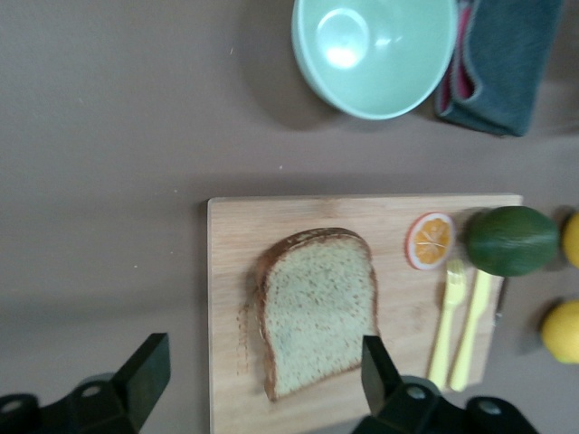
Q: What's the distance from the claw tips to the wooden cutting board at (236, 270)? No need to be exact. Tell me briefly.
A: approx 12 cm
